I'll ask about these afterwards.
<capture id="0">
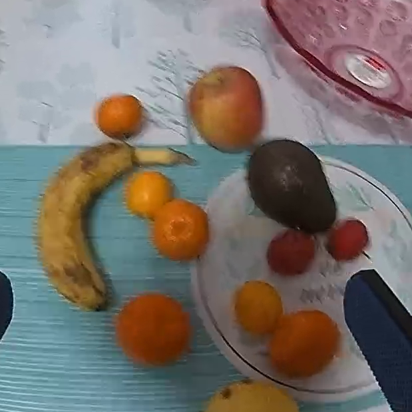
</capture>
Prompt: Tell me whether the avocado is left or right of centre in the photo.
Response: right

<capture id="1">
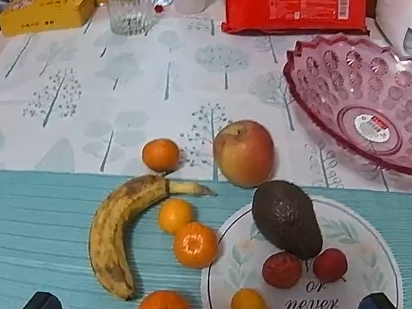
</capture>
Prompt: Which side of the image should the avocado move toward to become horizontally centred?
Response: left

